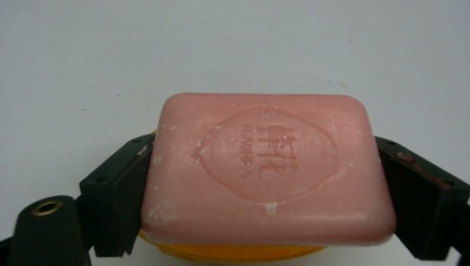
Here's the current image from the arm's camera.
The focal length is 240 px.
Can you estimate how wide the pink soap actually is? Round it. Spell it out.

four centimetres

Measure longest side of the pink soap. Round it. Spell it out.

seven centimetres

